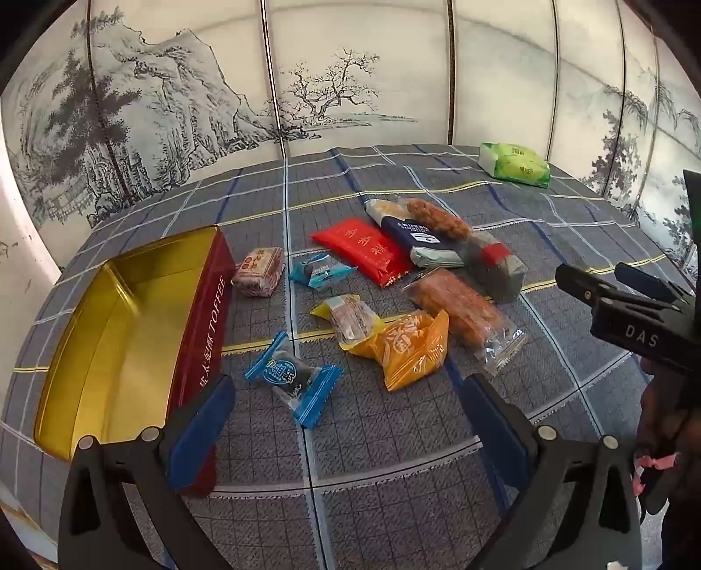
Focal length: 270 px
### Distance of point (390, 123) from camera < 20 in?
No

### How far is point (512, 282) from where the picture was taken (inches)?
8.1 in

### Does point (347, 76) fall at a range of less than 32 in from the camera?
Yes

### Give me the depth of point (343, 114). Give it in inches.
23.9 in

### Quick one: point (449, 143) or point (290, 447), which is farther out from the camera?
Point (449, 143)

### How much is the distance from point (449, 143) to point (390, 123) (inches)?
8.0 in

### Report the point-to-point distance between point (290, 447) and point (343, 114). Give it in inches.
29.4 in

